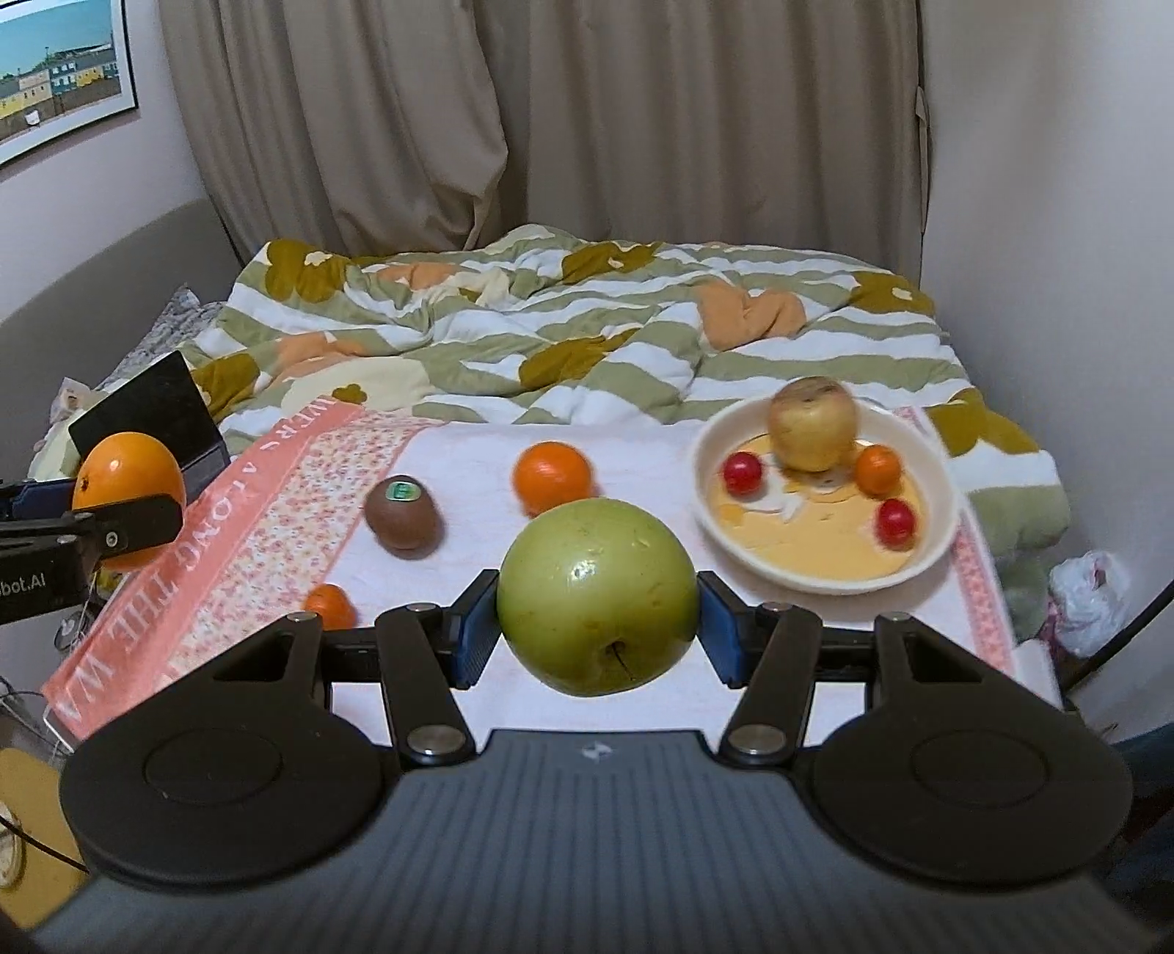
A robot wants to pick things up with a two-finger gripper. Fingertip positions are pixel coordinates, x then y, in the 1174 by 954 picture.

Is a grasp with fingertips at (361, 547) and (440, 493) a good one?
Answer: Yes

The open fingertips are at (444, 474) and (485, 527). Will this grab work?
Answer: No

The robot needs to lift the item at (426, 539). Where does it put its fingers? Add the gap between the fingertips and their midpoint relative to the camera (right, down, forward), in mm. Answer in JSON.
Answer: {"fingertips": [[362, 547], [449, 506]], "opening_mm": 74, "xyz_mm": [-139, 55, 387]}

